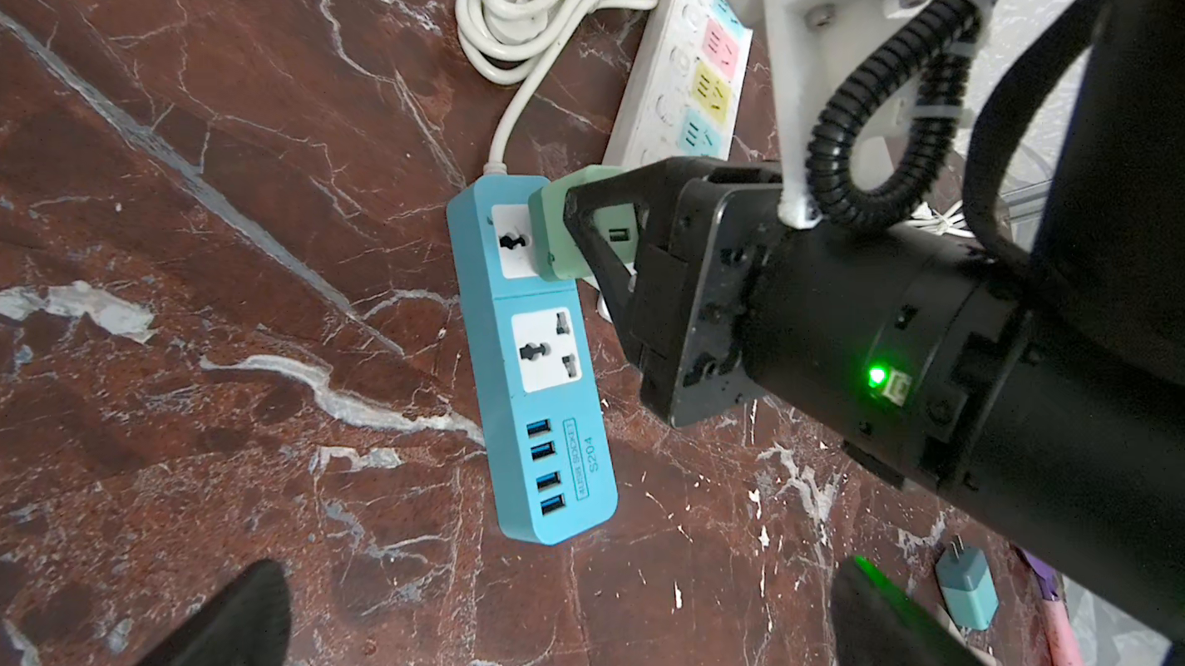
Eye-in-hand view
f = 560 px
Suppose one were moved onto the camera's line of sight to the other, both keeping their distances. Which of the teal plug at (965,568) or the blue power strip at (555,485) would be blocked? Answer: the teal plug
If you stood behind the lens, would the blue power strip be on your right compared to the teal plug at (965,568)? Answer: no
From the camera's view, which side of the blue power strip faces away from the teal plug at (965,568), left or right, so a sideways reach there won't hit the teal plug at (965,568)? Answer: left
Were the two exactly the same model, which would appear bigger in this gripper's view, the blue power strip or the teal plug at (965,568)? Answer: the blue power strip
